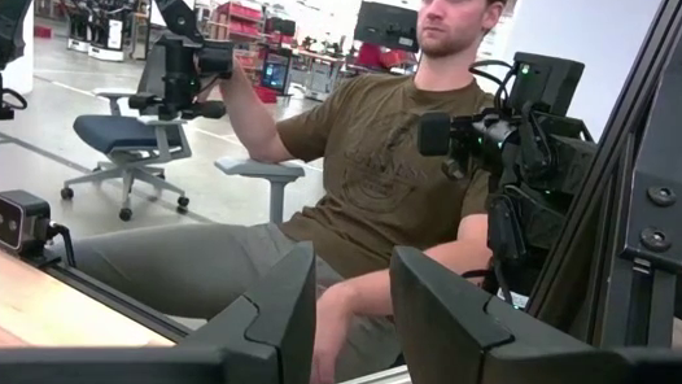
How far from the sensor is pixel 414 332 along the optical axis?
88mm

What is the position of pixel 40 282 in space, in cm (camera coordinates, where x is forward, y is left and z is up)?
(36.0, 27.0, -8.1)

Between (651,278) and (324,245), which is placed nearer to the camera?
(651,278)

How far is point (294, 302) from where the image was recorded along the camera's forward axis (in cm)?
7.3

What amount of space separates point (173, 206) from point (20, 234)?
2.177 meters

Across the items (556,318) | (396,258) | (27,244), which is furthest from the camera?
(27,244)

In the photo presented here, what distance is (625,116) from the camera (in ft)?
0.630

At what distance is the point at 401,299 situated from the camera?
96 millimetres

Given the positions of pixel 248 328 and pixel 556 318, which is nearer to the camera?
pixel 248 328

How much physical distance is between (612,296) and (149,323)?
343 mm

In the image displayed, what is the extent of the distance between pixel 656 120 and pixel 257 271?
574 millimetres

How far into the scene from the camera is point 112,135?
215.7 centimetres

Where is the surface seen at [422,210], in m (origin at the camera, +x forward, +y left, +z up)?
(0.666, -0.125, -0.029)

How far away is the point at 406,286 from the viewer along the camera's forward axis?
9.2 cm

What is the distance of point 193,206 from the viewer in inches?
98.55

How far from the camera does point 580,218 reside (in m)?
0.204

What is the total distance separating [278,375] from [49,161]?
3.118 m

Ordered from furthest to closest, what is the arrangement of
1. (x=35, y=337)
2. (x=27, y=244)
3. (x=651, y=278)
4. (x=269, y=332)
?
1. (x=27, y=244)
2. (x=35, y=337)
3. (x=651, y=278)
4. (x=269, y=332)

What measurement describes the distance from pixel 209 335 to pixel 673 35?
0.684 feet

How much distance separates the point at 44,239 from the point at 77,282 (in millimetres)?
55

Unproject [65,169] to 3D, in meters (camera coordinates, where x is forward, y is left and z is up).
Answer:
(2.498, 1.718, 0.141)

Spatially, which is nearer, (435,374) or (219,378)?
(219,378)

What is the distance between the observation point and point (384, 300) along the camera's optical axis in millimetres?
509
